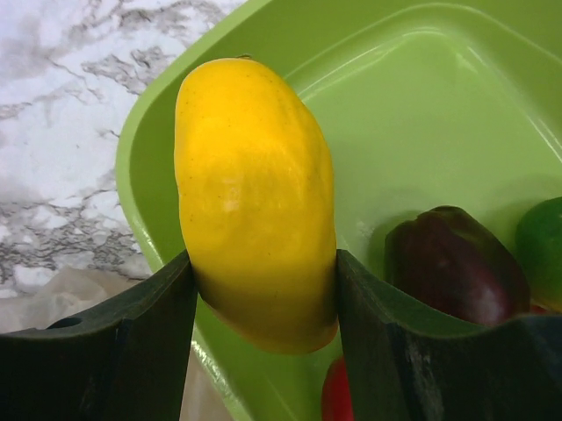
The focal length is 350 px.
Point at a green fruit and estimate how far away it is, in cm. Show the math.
Position in the image: (544, 236)
Edge pixels: (538, 204), (538, 302)
Size in the image = 302 − 204 = 98 px
Real size ≈ 5.8 cm
Distance = focal length × real size / size in the image = 350 × 5.8 / 98 = 20.7 cm
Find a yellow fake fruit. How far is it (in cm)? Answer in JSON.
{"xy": [255, 202], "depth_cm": 11.2}
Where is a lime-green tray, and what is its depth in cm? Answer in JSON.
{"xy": [421, 105], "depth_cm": 24.6}
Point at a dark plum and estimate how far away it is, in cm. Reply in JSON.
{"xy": [451, 263], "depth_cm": 17.5}
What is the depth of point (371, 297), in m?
0.091
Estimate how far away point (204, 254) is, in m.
0.120
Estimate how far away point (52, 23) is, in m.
0.277
